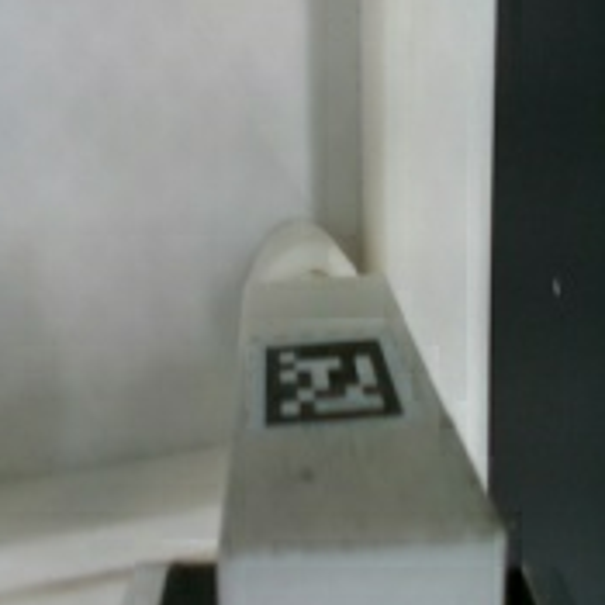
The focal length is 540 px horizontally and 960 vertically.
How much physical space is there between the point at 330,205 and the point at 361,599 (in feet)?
0.333

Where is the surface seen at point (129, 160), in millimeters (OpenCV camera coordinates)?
(-47, -22, 151)

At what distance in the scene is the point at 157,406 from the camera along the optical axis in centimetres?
15.9

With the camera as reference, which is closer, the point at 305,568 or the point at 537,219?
the point at 305,568

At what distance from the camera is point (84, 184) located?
15.0 centimetres

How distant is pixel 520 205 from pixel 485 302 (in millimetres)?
38

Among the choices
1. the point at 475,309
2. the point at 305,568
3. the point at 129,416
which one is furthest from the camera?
the point at 129,416

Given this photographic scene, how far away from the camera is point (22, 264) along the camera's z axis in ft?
0.494

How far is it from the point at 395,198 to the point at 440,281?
0.017 meters

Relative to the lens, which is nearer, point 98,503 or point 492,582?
point 492,582

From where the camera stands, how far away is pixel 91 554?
135 mm

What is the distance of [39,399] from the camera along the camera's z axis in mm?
155

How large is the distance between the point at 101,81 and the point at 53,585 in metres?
0.074

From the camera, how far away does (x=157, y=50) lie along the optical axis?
0.486ft

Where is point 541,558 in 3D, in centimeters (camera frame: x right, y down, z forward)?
(7.9, 4.7, 18.0)

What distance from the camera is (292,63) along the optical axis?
0.152 m

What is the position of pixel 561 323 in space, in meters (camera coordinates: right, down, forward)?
(0.081, 0.004, 0.172)

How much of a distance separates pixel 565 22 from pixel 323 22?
0.072 metres

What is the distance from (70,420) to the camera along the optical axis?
0.156 m

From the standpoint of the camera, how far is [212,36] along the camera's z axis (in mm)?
149

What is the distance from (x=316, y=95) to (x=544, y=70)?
0.068 m

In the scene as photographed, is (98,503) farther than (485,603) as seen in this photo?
Yes

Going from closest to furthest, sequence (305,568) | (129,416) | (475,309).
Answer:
(305,568) → (475,309) → (129,416)
